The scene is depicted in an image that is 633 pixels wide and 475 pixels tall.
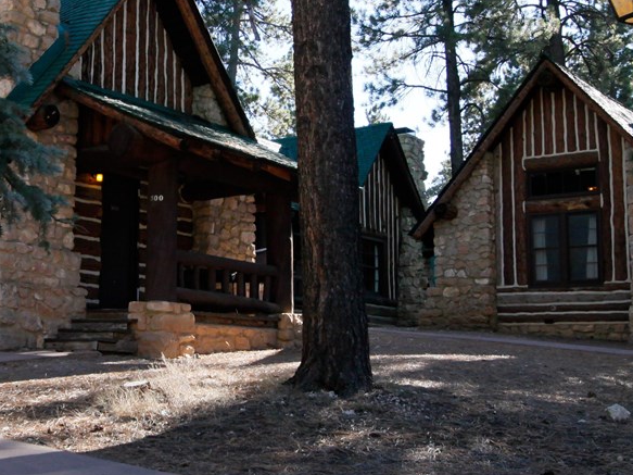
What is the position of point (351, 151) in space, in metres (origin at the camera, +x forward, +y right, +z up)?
(10.03, 0.32, 0.86)

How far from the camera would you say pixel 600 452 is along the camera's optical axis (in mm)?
7991

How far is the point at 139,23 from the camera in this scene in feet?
56.6

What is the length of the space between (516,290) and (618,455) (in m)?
15.8

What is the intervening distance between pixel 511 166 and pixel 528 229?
1.57m

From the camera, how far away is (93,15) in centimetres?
1599

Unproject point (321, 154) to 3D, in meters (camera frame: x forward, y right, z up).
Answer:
(9.88, 0.03, 0.82)

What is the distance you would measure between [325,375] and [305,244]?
4.38 ft

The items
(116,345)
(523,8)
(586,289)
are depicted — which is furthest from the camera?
(523,8)

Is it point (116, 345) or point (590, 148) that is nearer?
point (116, 345)

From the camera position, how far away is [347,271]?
31.8ft

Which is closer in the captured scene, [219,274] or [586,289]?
[219,274]

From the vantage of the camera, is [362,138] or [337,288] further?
[362,138]

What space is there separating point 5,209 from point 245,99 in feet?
86.0

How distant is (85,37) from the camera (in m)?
15.3

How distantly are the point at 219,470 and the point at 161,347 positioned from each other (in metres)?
6.56

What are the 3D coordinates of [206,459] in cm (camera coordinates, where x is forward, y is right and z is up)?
(717, -81, -162)

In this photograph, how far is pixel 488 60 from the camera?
110 feet

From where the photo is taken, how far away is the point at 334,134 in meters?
9.88

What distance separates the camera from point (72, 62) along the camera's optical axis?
48.3 ft

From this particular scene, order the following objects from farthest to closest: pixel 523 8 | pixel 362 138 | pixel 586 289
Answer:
1. pixel 523 8
2. pixel 362 138
3. pixel 586 289

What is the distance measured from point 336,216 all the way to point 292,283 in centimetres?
680

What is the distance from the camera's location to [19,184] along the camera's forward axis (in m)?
5.77
